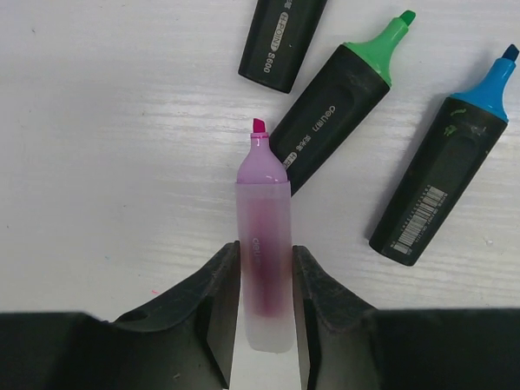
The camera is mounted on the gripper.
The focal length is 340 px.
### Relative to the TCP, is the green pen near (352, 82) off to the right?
yes

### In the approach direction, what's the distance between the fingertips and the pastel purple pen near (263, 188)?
Looks like 0.9 cm.

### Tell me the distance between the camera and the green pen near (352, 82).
Close to 13.5 cm.

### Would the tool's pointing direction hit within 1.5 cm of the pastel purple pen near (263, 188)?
no

